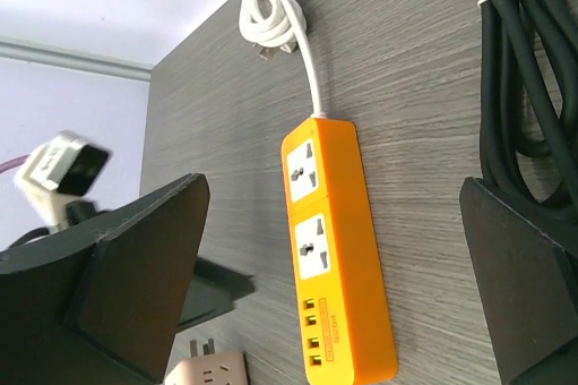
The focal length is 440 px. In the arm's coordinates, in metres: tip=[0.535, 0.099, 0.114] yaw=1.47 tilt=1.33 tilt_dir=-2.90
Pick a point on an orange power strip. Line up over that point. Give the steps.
Orange power strip: pixel (346, 333)
Where the gripper would land: (500, 207)
Offset right in the picture ≈ -0.079 m
Offset up in the picture ≈ -0.060 m
Picture right, in the arm's axes = (cos(yaw), sin(yaw)) = (cos(1.47), sin(1.47)) = (0.101, 0.995)
Picture up, in the arm's axes = (-sin(yaw), cos(yaw)) = (-0.995, 0.101)
Move = offset right · picture right + offset up · picture up = -0.079 · (0.101, 0.995) + (-0.060) · (-0.995, 0.101) = (0.052, -0.085) m
New position = tip + move = (0.535, 0.099) + (0.052, -0.085) = (0.587, 0.014) m
Length of the move = √(0.052² + (-0.085)²) = 0.100 m
Lined up before the move (within 0.02 m)? 0.100 ≥ 0.02, so no
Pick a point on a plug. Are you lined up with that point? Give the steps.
Plug: pixel (210, 378)
Where the gripper would land: (500, 207)
Offset right in the picture ≈ -0.267 m
Offset up in the picture ≈ -0.117 m
Picture right, in the arm's axes = (cos(yaw), sin(yaw)) = (cos(1.47), sin(1.47)) = (0.101, 0.995)
Picture up, in the arm's axes = (-sin(yaw), cos(yaw)) = (-0.995, 0.101)
Move = offset right · picture right + offset up · picture up = -0.267 · (0.101, 0.995) + (-0.117) · (-0.995, 0.101) = (0.089, -0.277) m
New position = tip + move = (0.535, 0.099) + (0.089, -0.277) = (0.624, -0.178) m
Length of the move = √(0.089² + (-0.277)²) = 0.291 m
Lined up (within 0.02 m)? 0.291 ≥ 0.02, so no
